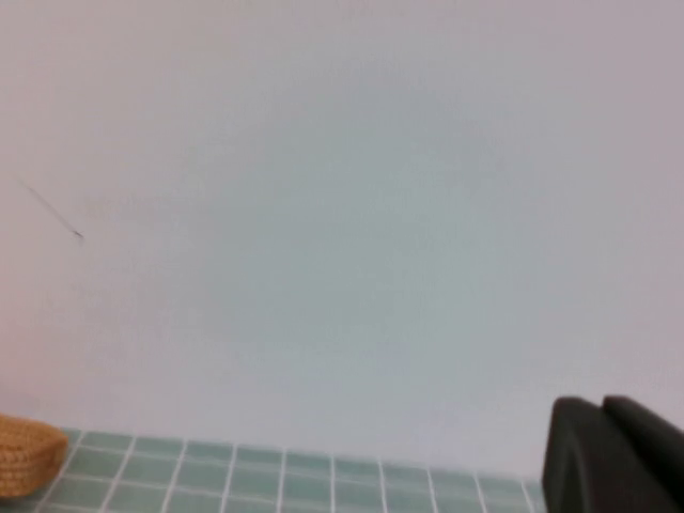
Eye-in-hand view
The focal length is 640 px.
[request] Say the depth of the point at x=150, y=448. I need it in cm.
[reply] 55.4cm
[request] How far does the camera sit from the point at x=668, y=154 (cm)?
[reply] 51.6cm
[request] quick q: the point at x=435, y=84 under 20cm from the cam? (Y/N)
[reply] N
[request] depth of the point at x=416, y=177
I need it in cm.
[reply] 52.5cm
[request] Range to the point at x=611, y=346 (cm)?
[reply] 57.9cm
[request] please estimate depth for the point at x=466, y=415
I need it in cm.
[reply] 59.9cm
